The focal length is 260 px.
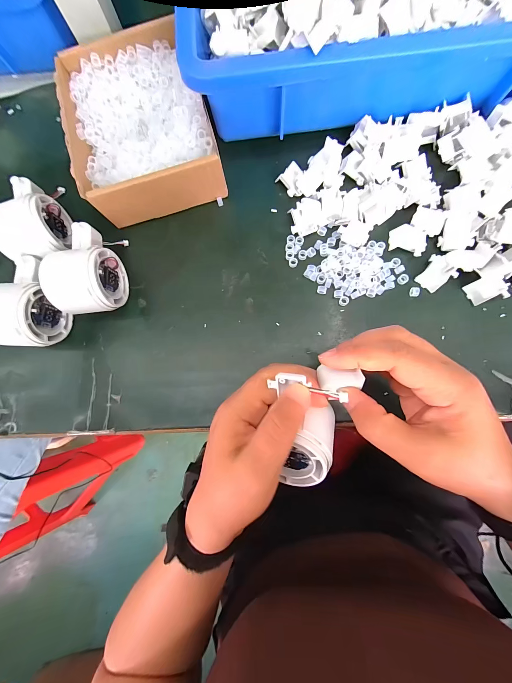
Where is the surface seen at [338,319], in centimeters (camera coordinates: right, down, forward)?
(8.2, -2.1, 25.8)

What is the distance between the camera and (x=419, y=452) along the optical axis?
152 mm

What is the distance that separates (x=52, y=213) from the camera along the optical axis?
26.1 cm

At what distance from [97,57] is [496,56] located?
0.37 m

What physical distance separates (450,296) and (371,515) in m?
0.27

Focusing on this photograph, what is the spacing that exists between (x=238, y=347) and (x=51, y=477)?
71.8 cm

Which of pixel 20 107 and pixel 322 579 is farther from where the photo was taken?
pixel 20 107

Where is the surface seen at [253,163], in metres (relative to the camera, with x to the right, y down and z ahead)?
(-0.003, -0.197, 0.288)

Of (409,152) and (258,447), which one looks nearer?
(258,447)

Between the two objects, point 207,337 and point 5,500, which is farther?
point 5,500

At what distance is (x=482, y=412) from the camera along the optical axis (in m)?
0.15

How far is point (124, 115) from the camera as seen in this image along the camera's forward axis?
0.28 m

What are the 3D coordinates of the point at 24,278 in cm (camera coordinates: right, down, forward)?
(-21.7, -5.9, 24.4)

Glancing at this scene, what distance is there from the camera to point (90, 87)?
0.27m

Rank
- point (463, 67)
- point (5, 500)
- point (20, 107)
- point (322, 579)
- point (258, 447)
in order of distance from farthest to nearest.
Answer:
1. point (5, 500)
2. point (20, 107)
3. point (322, 579)
4. point (463, 67)
5. point (258, 447)

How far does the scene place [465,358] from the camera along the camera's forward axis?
0.25m

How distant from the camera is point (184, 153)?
25.2cm

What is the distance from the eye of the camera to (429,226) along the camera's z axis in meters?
0.26

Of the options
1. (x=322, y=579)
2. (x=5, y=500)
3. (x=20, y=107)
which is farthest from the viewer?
(x=5, y=500)

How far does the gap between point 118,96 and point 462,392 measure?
1.348 ft

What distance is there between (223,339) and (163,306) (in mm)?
73

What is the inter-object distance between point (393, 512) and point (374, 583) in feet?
0.27

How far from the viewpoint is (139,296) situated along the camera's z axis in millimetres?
275
